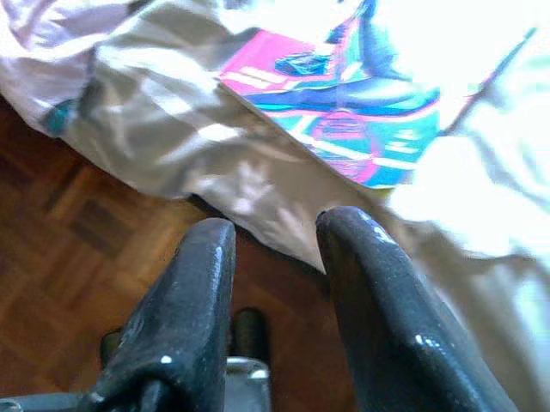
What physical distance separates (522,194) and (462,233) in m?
0.05

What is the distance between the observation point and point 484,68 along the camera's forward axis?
0.760 feet

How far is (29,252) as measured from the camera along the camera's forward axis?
820 millimetres

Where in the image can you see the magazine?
[343,102]

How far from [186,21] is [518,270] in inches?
11.65

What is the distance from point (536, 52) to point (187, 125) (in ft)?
0.86

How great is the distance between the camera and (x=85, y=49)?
26.4 centimetres

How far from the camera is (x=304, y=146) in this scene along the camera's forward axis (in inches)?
9.65

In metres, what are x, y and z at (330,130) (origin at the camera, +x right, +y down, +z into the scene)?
(0.039, -0.051, 0.238)

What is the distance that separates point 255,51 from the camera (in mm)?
253

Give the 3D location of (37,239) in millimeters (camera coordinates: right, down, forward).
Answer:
(-560, 81, 819)

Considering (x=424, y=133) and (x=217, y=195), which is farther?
(x=217, y=195)

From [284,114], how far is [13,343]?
3.002 feet

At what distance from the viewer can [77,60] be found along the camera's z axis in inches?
10.46

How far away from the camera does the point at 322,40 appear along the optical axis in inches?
9.73

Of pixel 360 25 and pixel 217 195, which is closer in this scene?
pixel 360 25

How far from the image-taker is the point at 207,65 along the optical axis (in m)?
0.26
